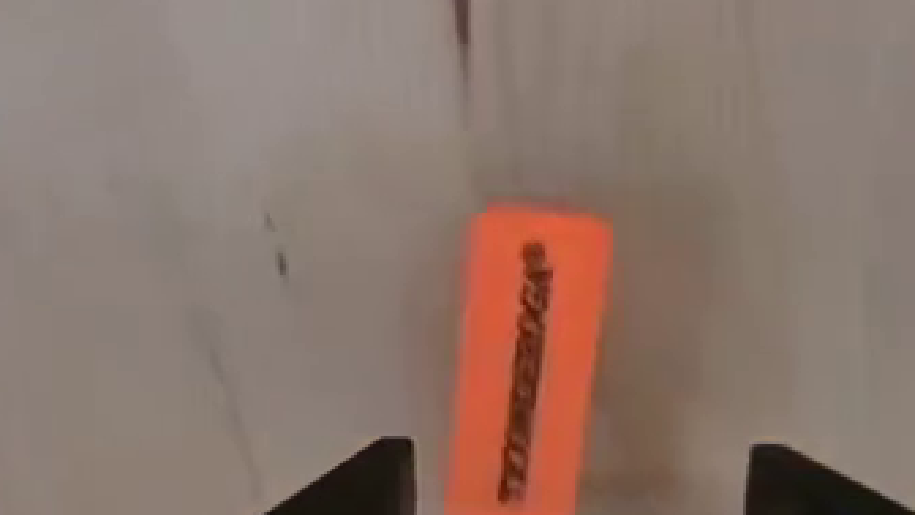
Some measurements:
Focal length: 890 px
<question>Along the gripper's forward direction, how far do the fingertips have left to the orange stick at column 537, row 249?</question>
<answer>~1.4 in.</answer>
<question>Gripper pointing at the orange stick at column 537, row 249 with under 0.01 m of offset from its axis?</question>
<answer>No.</answer>
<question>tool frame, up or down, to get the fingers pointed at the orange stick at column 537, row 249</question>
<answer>Up.</answer>
